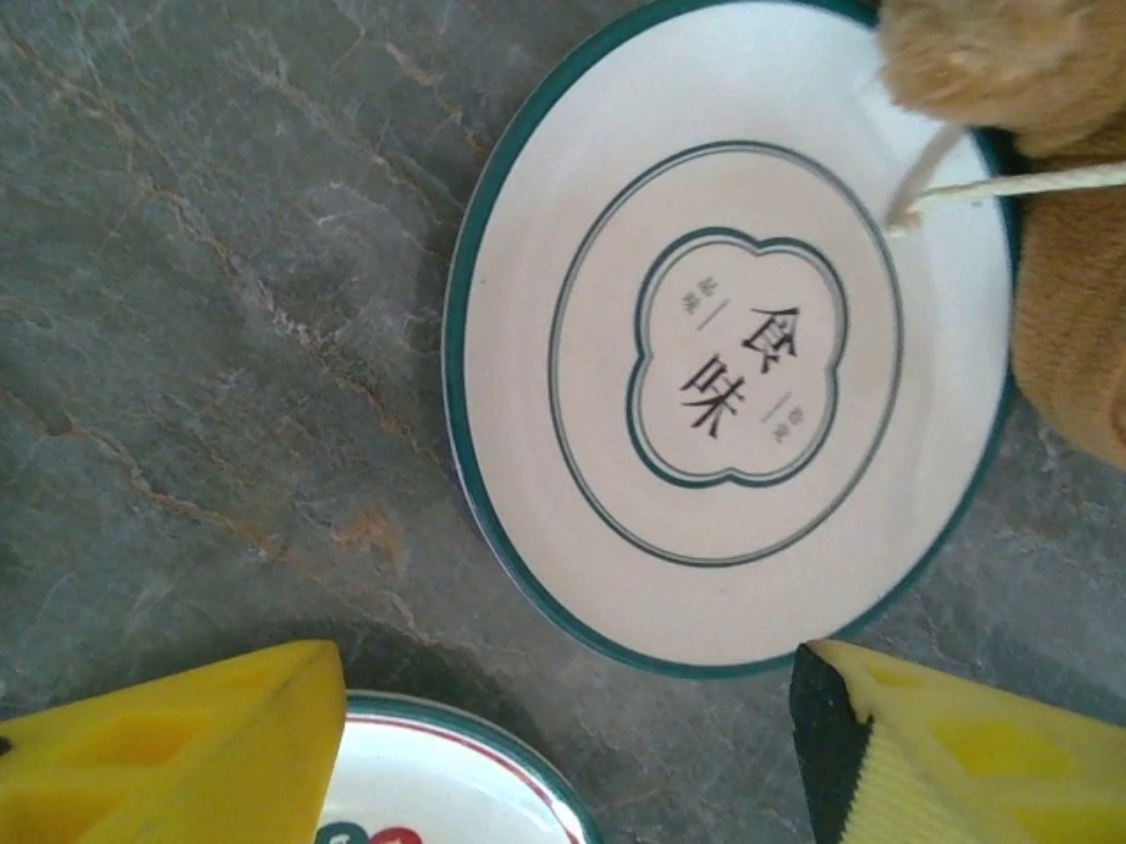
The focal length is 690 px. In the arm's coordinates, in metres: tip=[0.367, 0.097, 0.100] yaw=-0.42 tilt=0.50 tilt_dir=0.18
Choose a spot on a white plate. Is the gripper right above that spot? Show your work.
White plate: at (725, 396)
Spot straight below the gripper: (422, 509)
Error right in the image ≈ 0.085 m
Error up in the image ≈ 0.024 m
Image right, in the arm's axes = (cos(yaw), sin(yaw)) = (cos(-0.42), sin(-0.42)) = (0.913, -0.408)
Image up, in the arm's axes = (-sin(yaw), cos(yaw)) = (0.408, 0.913)
Move = error right * image right + error up * image up = 0.085 * (0.913, -0.408) + 0.024 * (0.408, 0.913) = (0.087, -0.013) m
Target = tip + move = (0.367, 0.097) + (0.087, -0.013) = (0.454, 0.084) m
Distance to move = sqrt(0.087^2 + (-0.013)^2) = 0.088 m
Lined up (within 0.02 m)? 0.088 >= 0.02, so no
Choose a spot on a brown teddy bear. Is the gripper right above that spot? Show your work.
Brown teddy bear: at (1030, 69)
Spot straight below the gripper: (422, 509)
Error right in the image ≈ 0.144 m
Error up in the image ≈ 0.104 m
Image right, in the arm's axes = (cos(yaw), sin(yaw)) = (cos(-0.42), sin(-0.42)) = (0.913, -0.408)
Image up, in the arm's axes = (-sin(yaw), cos(yaw)) = (0.408, 0.913)
Move = error right * image right + error up * image up = 0.144 * (0.913, -0.408) + 0.104 * (0.408, 0.913) = (0.174, 0.036) m
Target = tip + move = (0.367, 0.097) + (0.174, 0.036) = (0.541, 0.133) m
Distance to move = sqrt(0.174^2 + 0.036^2) = 0.178 m
Lined up (within 0.02 m)? 0.178 >= 0.02, so no
